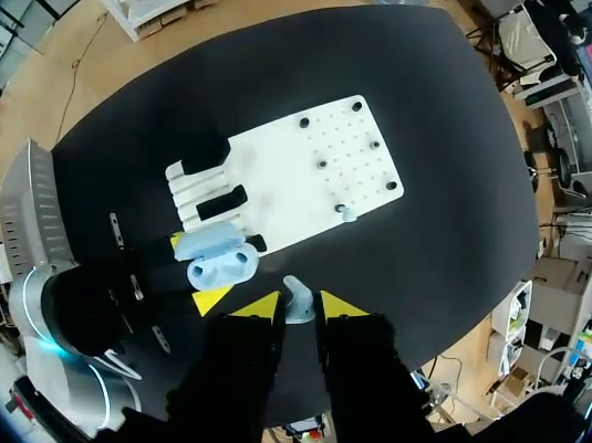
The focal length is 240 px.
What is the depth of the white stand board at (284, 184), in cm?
31.1
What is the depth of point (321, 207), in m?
0.298
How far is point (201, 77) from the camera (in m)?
0.280
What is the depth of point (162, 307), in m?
0.274
